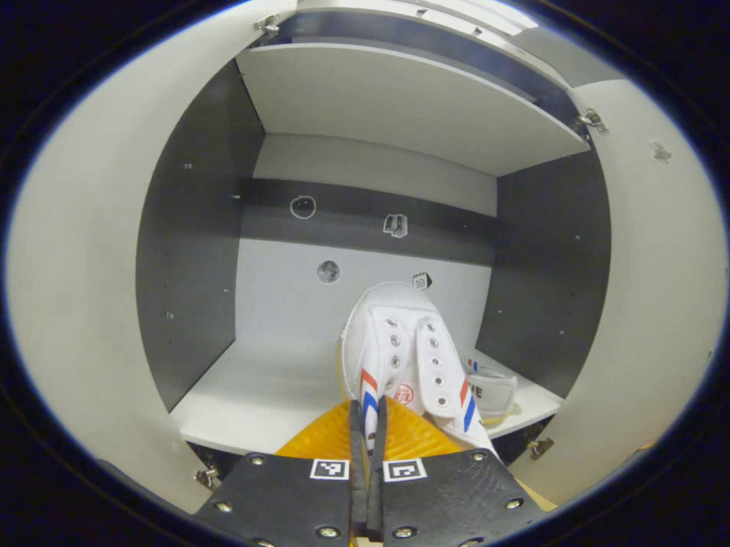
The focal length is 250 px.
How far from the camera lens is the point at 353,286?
0.572 m

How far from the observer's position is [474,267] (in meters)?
0.622

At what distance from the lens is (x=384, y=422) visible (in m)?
0.094

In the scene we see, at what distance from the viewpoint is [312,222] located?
20.62 inches

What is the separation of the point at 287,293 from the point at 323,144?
0.414 metres

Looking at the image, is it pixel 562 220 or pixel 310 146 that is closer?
pixel 562 220

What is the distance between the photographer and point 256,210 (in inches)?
19.45

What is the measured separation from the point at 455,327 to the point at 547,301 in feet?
0.946

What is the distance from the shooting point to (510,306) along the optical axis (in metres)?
0.556

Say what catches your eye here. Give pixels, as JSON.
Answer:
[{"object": "white shoe", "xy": [406, 356]}]

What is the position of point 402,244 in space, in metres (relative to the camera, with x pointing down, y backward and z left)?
(-0.080, -0.575, -0.090)

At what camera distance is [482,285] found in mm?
643

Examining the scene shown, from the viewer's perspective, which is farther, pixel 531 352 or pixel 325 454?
pixel 531 352

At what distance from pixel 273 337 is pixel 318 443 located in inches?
21.09

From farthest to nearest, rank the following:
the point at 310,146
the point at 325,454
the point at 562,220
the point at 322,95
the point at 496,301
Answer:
the point at 496,301 → the point at 310,146 → the point at 562,220 → the point at 322,95 → the point at 325,454

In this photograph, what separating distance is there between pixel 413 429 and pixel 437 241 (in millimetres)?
559

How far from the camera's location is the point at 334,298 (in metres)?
0.571

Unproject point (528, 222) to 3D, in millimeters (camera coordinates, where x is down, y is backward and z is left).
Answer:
(-147, -502, -414)
